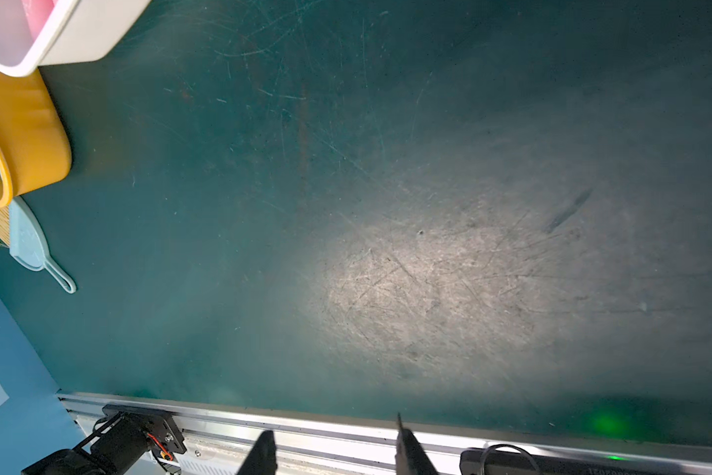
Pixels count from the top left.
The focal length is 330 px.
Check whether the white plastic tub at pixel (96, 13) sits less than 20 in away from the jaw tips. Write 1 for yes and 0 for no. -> 1
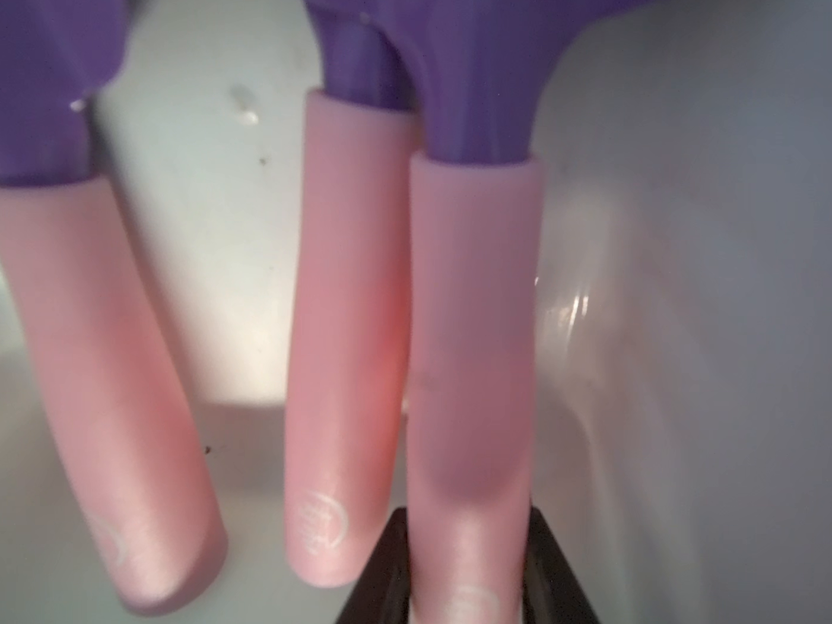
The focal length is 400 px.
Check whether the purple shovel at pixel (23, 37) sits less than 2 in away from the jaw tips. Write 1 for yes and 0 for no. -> 0
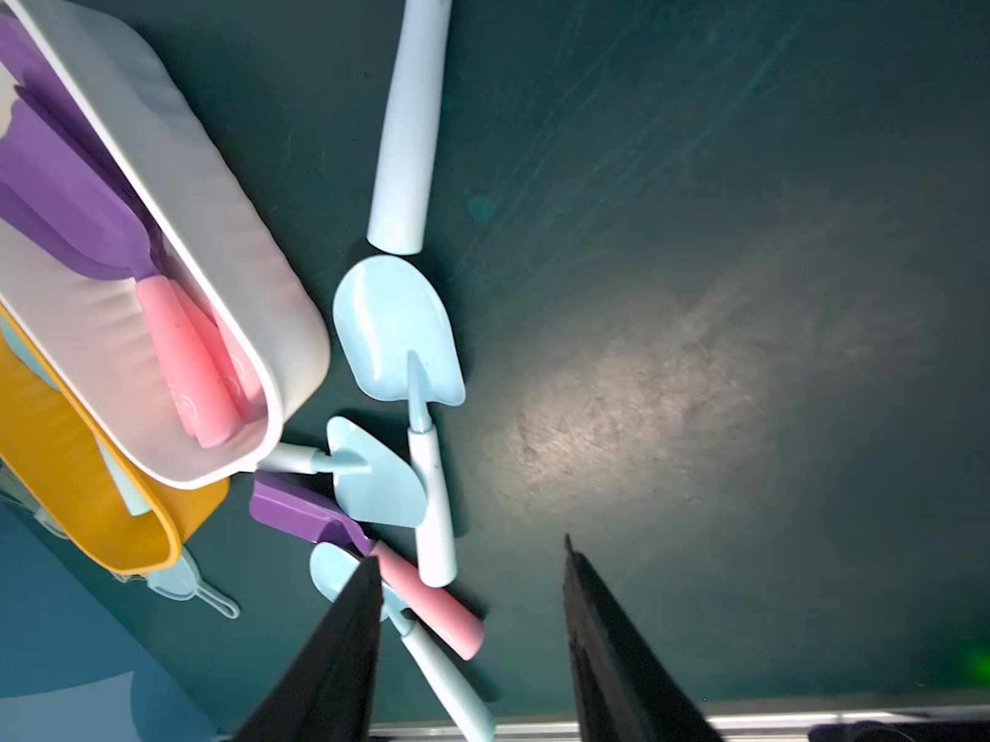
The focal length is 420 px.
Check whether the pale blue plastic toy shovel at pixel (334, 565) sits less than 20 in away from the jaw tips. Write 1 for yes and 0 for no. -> 1
